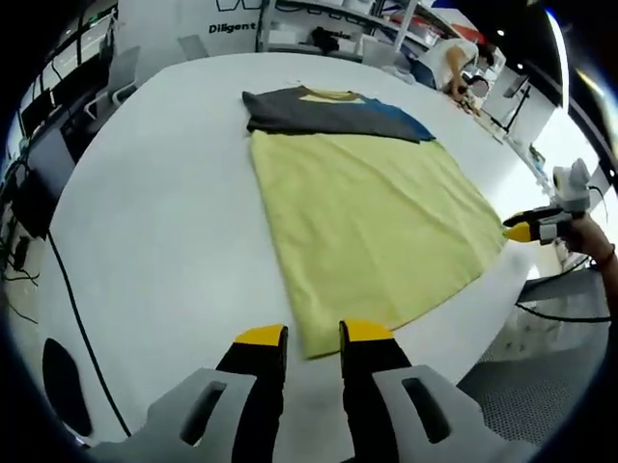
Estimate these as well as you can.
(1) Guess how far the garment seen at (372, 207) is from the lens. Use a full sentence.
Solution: The distance from the camera to the garment seen at (372, 207) is 0.193m.
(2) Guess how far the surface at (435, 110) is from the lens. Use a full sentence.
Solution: The distance from the camera to the surface at (435, 110) is 0.562m.
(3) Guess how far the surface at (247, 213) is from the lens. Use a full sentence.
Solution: The distance from the camera to the surface at (247, 213) is 0.165m.
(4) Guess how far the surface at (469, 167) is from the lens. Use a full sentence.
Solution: The distance from the camera to the surface at (469, 167) is 0.330m.
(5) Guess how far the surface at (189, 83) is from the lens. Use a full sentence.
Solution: The distance from the camera to the surface at (189, 83) is 0.345m.
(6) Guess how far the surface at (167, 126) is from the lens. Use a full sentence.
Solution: The distance from the camera to the surface at (167, 126) is 0.224m.
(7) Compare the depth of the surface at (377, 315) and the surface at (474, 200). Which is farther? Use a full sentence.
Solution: Seen from the camera, of the surface at (377, 315) and the surface at (474, 200) the further one is the surface at (474, 200).
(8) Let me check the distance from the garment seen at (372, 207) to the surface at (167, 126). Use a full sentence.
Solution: The segment joining the garment seen at (372, 207) and the surface at (167, 126) has a length of 0.315m.
